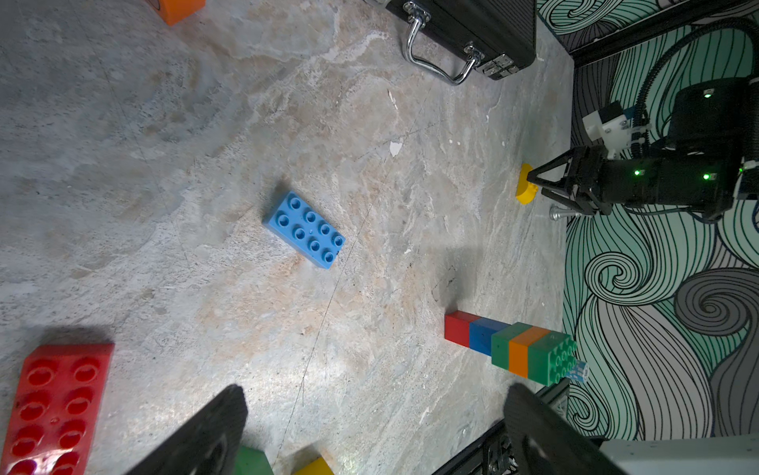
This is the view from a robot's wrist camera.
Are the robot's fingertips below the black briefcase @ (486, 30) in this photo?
Yes.
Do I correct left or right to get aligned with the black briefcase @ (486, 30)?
Right.
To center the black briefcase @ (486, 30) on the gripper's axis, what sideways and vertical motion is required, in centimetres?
13.0 centimetres right, 15.4 centimetres up.
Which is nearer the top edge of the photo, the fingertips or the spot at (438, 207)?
The spot at (438, 207).
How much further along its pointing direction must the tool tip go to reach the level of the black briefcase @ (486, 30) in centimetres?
Approximately 31.9 centimetres.
